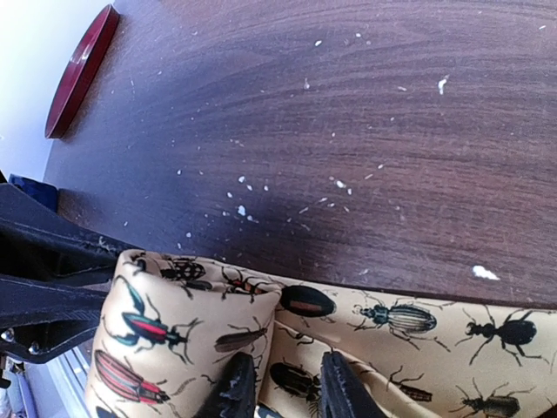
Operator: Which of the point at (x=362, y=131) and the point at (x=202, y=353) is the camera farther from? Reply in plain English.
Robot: My answer is the point at (x=362, y=131).
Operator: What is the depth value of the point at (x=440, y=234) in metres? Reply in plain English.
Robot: The depth is 0.09 m.
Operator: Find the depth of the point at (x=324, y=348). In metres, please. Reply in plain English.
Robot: 0.10 m or so.
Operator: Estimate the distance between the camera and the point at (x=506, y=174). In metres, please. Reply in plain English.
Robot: The point at (x=506, y=174) sits about 0.08 m away.
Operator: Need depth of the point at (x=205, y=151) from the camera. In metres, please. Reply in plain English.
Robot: 0.16 m, roughly.
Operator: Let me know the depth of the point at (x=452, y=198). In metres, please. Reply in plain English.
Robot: Estimated at 0.09 m.
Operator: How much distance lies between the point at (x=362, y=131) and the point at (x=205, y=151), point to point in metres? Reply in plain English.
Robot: The distance is about 0.09 m.
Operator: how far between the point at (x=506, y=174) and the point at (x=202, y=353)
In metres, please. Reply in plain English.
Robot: Just about 0.11 m.
